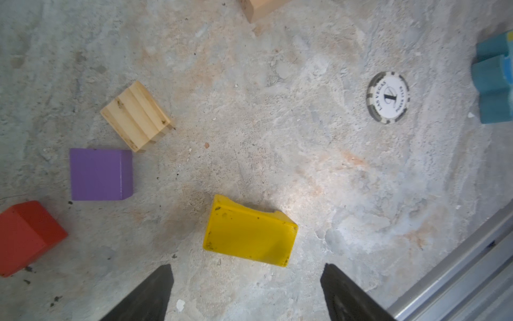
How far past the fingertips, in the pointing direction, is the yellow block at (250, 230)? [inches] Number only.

1.0

